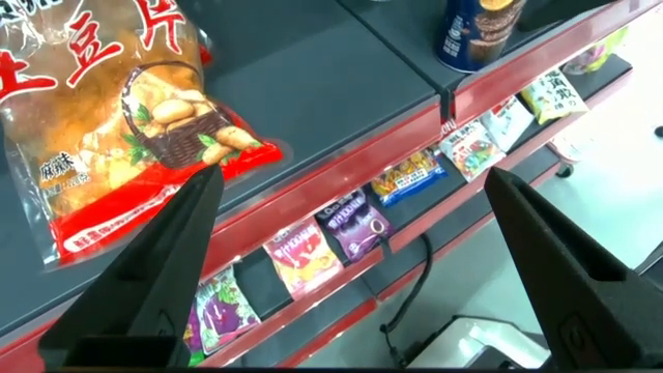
Relative to the camera, the surface at (575, 338) sits at a depth of 0.086 meters.
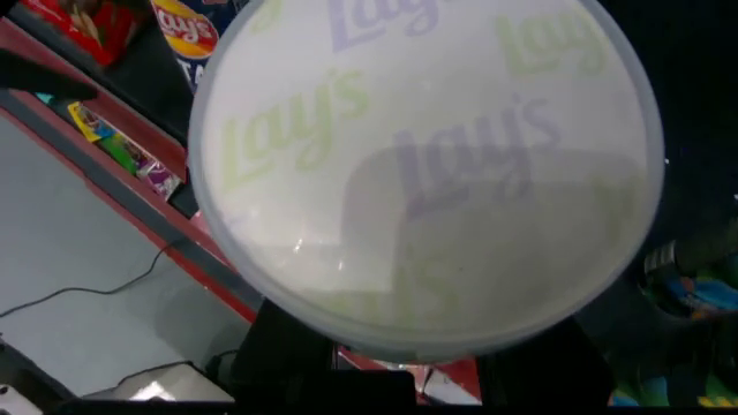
Relative to the camera, the surface at (693, 179) sits at a depth of 0.390 meters.
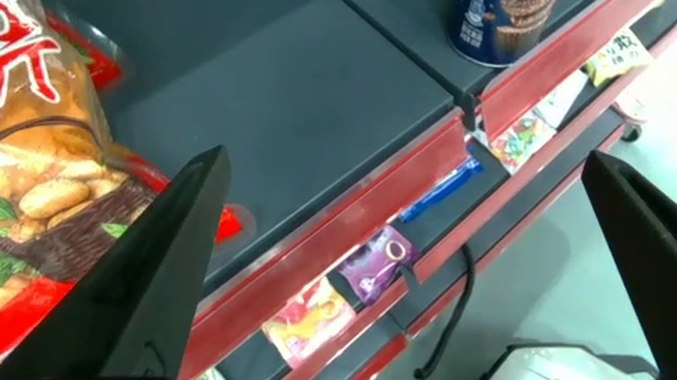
Relative to the camera, the surface at (623, 312) sits at a depth of 1.156 meters.
